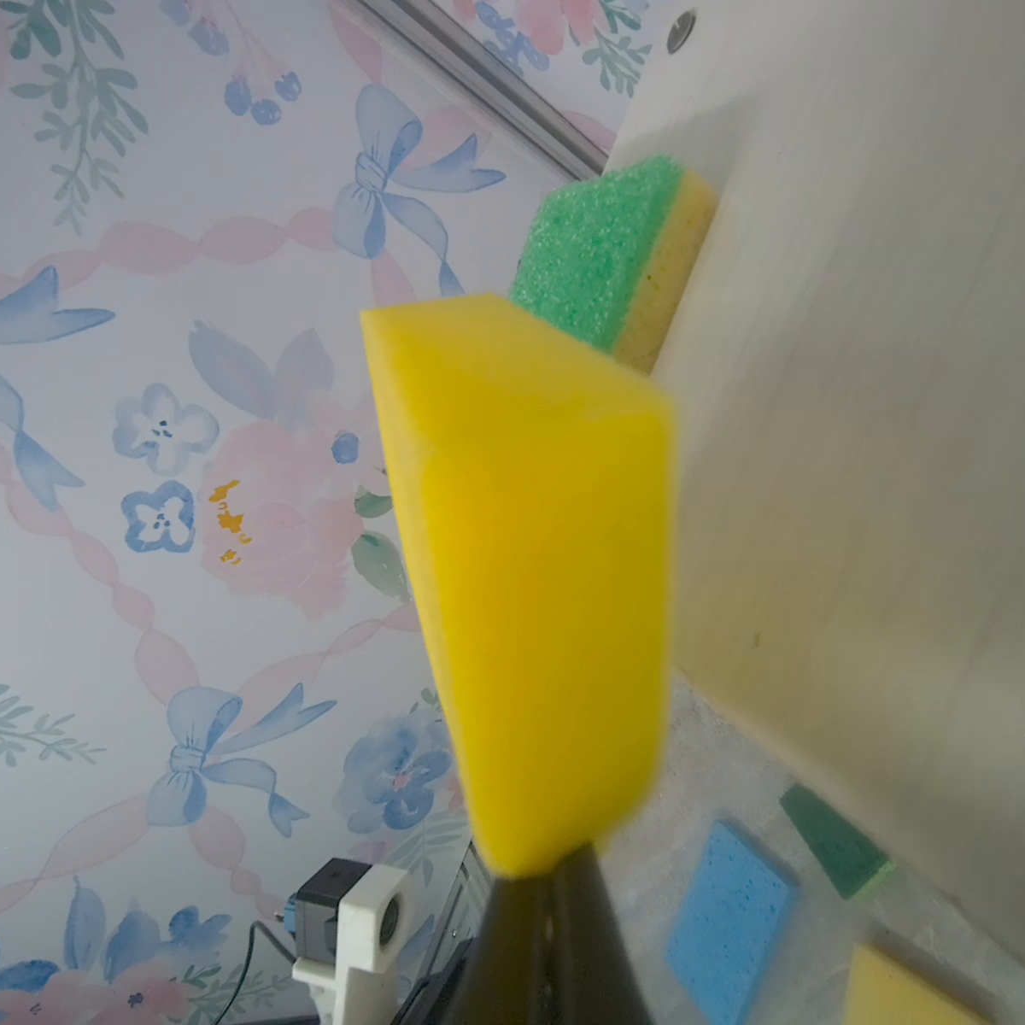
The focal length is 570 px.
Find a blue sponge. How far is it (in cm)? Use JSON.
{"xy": [737, 905], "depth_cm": 44.4}
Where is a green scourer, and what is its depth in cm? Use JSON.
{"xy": [617, 232], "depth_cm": 16.5}
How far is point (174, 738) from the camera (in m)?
0.55
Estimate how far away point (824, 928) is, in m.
0.40
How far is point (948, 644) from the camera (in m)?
0.09
